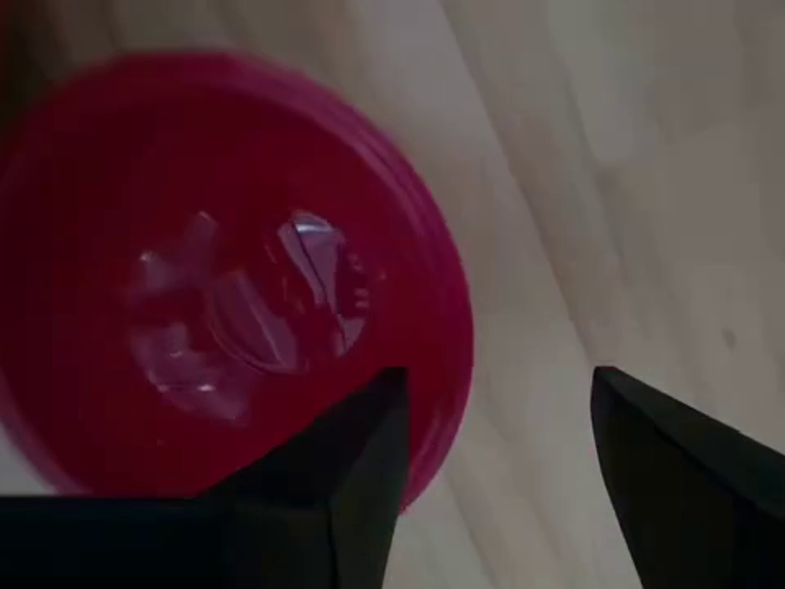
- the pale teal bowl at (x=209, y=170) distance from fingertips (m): not in the image
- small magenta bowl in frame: 1
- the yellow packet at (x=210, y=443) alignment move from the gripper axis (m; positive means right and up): not found
